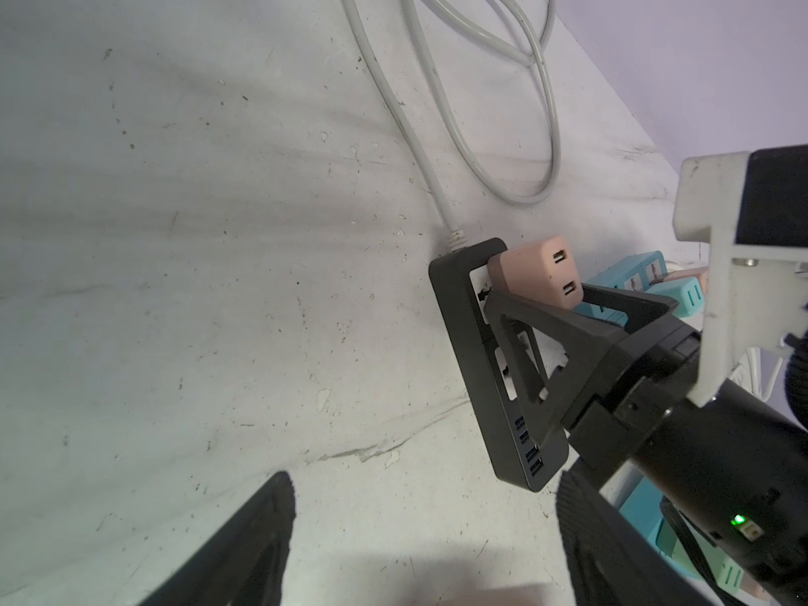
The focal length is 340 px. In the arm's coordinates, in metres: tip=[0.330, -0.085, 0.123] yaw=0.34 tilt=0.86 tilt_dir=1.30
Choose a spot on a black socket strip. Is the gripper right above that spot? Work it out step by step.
Black socket strip: pixel (479, 367)
Spot straight below the gripper: (317, 438)
Offset right in the picture ≈ 0.095 m
Offset up in the picture ≈ 0.034 m
Picture right, in the arm's axes = (cos(yaw), sin(yaw)) = (cos(0.34), sin(0.34)) = (0.943, 0.333)
Picture up, in the arm's axes = (-sin(yaw), cos(yaw)) = (-0.333, 0.943)
Move = offset right × picture right + offset up × picture up = 0.095 × (0.943, 0.333) + 0.034 × (-0.333, 0.943) = (0.078, 0.064) m
Goal = tip + move = (0.330, -0.085) + (0.078, 0.064) = (0.408, -0.021) m
Distance to move = √(0.078² + 0.064²) = 0.101 m
Lined up (within 0.02 m)? 0.101 ≥ 0.02, so no
